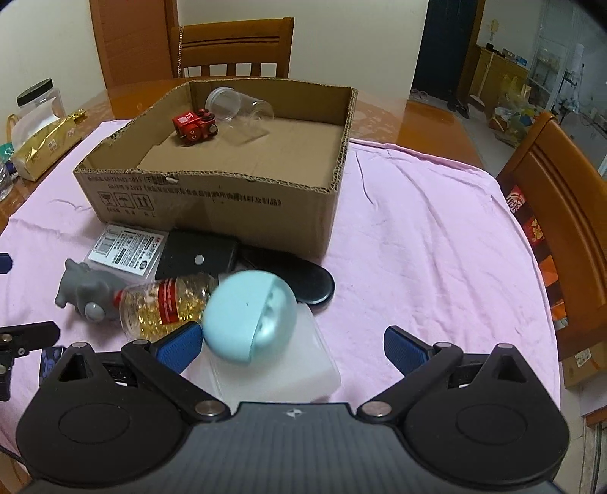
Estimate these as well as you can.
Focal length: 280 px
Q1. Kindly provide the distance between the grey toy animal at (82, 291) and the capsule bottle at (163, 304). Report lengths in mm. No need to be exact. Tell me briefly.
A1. ~70 millimetres

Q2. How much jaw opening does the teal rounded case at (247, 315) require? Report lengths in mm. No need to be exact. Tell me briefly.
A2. 46 millimetres wide.

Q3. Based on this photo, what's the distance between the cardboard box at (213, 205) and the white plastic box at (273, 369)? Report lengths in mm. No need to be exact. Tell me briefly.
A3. It comes to 126 millimetres.

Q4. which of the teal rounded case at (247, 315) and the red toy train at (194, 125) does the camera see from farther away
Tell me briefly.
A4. I'd go with the red toy train.

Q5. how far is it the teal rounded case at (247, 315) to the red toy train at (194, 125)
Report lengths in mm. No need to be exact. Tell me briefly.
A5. I get 281 millimetres.

